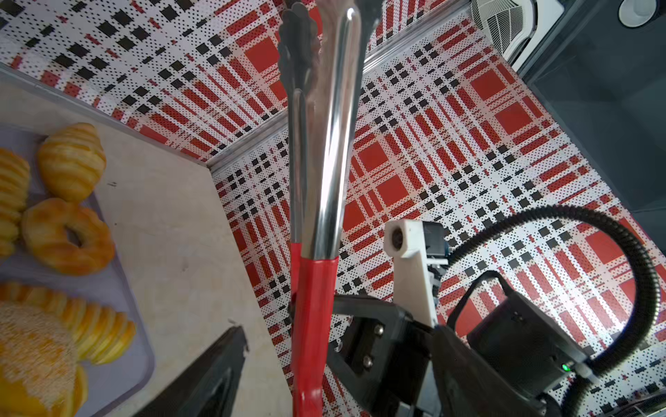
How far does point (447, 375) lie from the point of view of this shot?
8.2 cm
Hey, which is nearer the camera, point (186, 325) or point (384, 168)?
point (186, 325)
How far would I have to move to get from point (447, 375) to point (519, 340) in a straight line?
14.5 cm
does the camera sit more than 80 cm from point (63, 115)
nope
